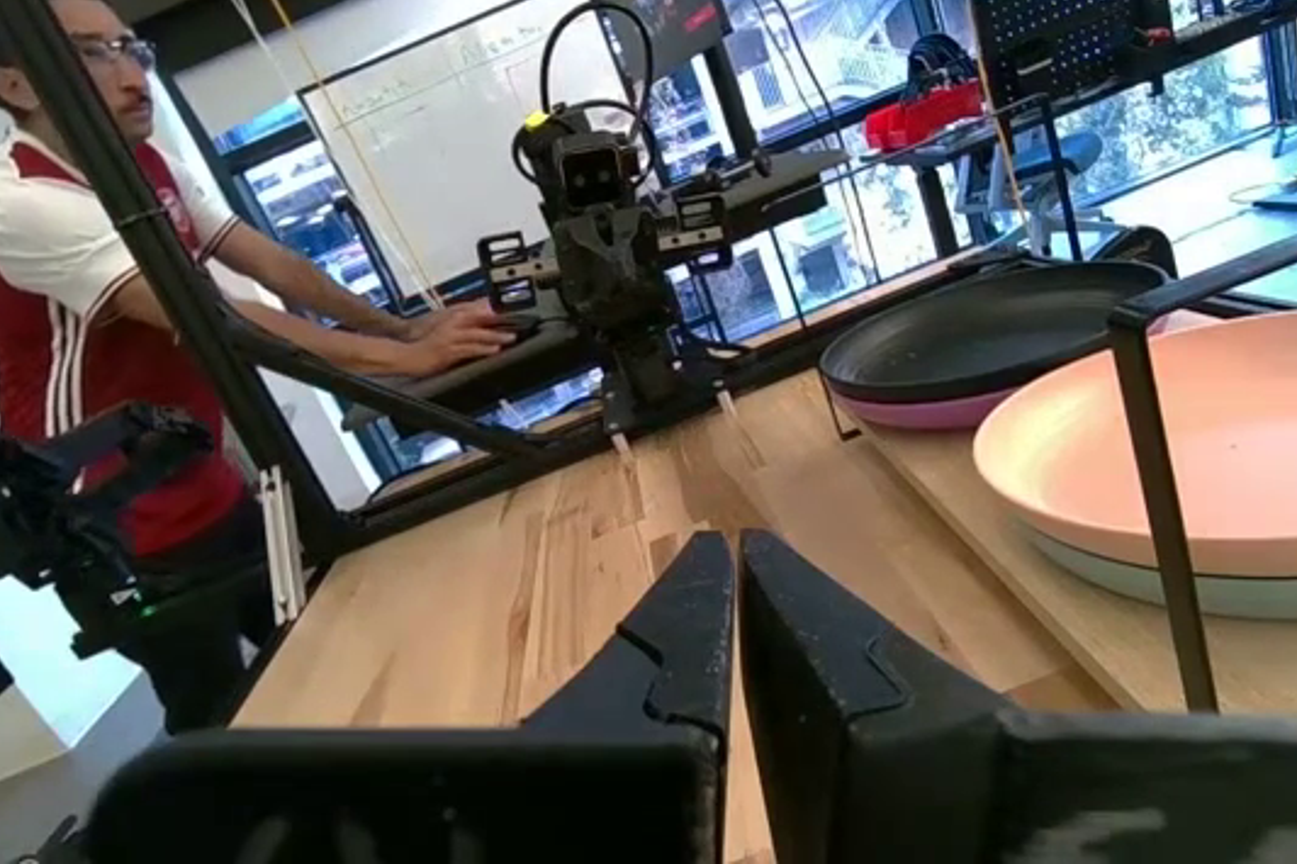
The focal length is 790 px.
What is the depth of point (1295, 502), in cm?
27.8
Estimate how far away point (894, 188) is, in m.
3.11
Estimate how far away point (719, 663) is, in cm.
6.7
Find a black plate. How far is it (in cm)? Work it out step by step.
Pixel: (969, 341)
Opposite edges: (825, 375), (1122, 300)
Size in pixels = sqrt((1122 - 825)^2 + (375 - 300)^2) = 306 px
True size: about 18.0 cm
Distance from the camera = focal length * true size / size in pixels = 790 * 18.0 / 306 = 46.5 cm
